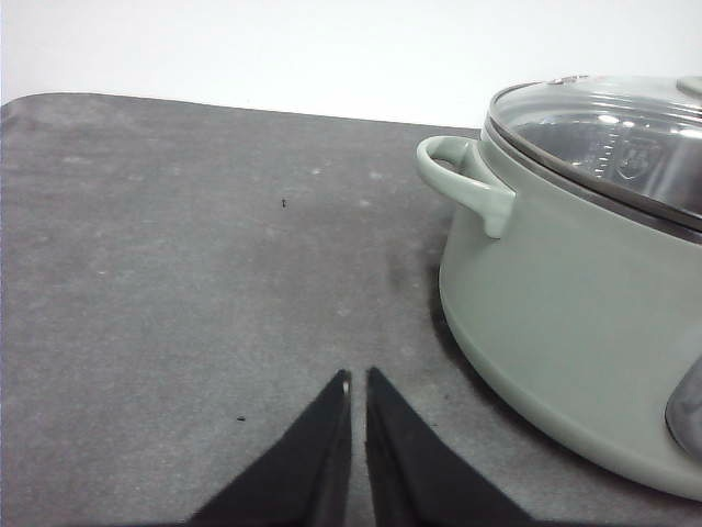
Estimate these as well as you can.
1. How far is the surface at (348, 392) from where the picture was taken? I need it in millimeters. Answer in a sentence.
In this image, the depth of the surface at (348, 392) is roughly 111 millimeters.
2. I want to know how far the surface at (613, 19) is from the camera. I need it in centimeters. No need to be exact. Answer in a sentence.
From the viewpoint of this photo, the surface at (613, 19) is 66 centimeters away.
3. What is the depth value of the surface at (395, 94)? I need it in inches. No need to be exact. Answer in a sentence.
In this image, the depth of the surface at (395, 94) is roughly 28 inches.
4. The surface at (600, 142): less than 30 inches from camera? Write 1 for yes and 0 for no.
1
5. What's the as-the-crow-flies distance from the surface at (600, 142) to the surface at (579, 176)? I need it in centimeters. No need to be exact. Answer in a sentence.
distance from the surface at (600, 142) to the surface at (579, 176) is roughly 18 centimeters
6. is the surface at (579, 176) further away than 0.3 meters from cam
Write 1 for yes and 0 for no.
0
